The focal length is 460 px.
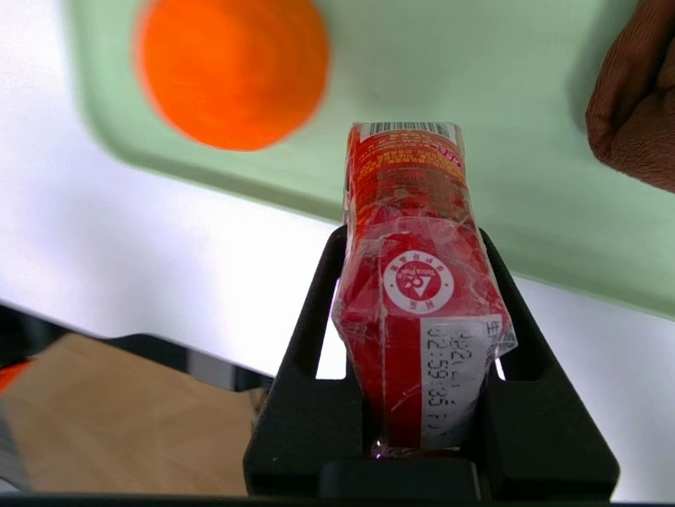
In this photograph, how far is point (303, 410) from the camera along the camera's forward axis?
0.078 meters

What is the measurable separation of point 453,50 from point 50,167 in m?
0.277

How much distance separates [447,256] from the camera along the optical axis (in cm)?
8.2

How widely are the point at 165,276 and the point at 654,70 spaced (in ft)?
0.994

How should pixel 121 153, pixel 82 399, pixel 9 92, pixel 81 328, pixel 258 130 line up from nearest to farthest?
pixel 258 130 → pixel 121 153 → pixel 9 92 → pixel 81 328 → pixel 82 399

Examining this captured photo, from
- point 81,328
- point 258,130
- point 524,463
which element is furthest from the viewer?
point 81,328

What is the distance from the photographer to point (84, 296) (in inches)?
14.53

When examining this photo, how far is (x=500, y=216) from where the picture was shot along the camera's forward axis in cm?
22.7

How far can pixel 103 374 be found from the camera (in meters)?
1.721

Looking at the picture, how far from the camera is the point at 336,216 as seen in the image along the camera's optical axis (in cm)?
25.3

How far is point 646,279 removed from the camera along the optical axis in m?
0.215

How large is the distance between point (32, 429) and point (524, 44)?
2.529 metres

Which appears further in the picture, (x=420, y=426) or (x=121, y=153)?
(x=121, y=153)

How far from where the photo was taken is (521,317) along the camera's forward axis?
0.093m

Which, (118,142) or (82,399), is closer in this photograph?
(118,142)

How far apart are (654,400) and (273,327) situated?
0.767 ft

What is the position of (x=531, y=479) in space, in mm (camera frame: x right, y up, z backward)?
(28, -33, -64)

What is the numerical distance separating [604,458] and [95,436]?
224.8 centimetres

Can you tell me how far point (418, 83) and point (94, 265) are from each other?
0.892 feet

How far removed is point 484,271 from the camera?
0.269 ft

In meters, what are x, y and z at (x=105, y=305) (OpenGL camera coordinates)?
(-0.181, -0.040, -0.366)

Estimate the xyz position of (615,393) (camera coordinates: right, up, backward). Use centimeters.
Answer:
(15.8, -8.0, -24.8)

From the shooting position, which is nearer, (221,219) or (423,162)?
(423,162)
